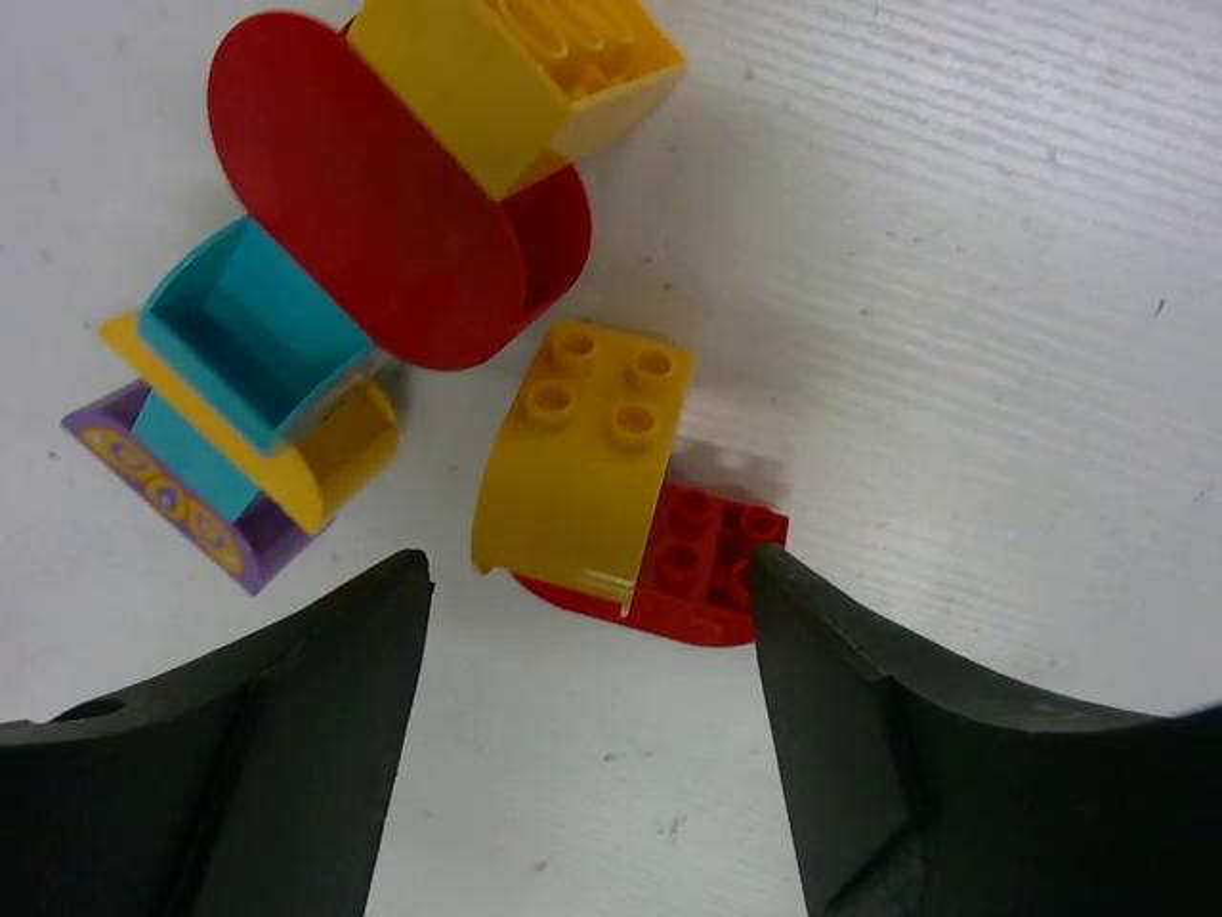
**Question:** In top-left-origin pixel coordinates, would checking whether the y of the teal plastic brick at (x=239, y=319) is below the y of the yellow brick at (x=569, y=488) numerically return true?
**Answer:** yes

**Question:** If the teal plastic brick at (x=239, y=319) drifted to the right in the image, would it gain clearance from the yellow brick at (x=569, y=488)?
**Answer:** no

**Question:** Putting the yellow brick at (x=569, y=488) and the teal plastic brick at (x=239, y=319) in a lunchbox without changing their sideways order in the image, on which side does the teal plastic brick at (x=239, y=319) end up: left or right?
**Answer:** left

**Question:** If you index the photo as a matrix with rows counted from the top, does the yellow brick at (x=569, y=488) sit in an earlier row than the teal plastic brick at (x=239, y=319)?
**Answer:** no

